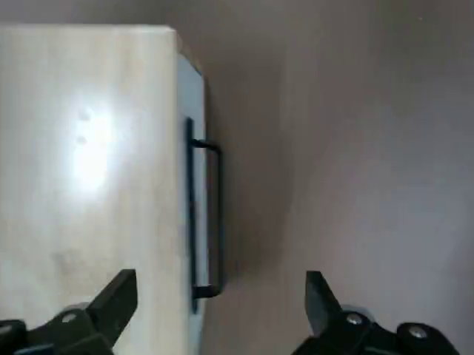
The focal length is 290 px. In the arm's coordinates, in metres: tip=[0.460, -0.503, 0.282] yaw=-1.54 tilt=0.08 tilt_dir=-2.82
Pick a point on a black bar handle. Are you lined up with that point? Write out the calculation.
Black bar handle: pixel (200, 291)
Where the gripper would land: (231, 178)
Gap right in the picture ≈ -0.031 m
Gap up in the picture ≈ -0.090 m
Picture right, in the arm's axes = (cos(yaw), sin(yaw)) = (cos(-1.54), sin(-1.54)) = (0.031, -1.000)
Picture up, in the arm's axes = (-sin(yaw), cos(yaw)) = (1.000, 0.031)
Move = gap right × picture right + gap up × picture up = -0.031 × (0.031, -1.000) + (-0.090) × (1.000, 0.031) = (-0.091, 0.028) m
New position = tip + move = (0.460, -0.503) + (-0.091, 0.028) = (0.369, -0.475) m
Distance to move = √((-0.091)² + 0.028²) = 0.095 m
Lined up (within 0.02 m)? 0.095 ≥ 0.02, so no
